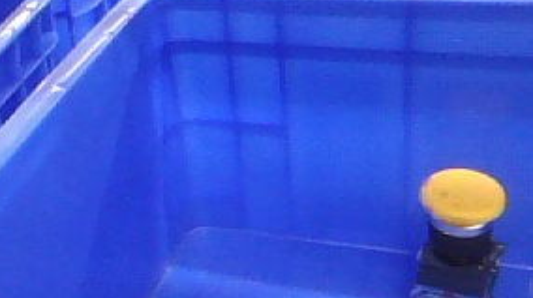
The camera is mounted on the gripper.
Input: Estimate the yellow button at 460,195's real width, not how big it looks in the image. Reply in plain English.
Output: The true width of the yellow button at 460,195 is 3.6 cm.
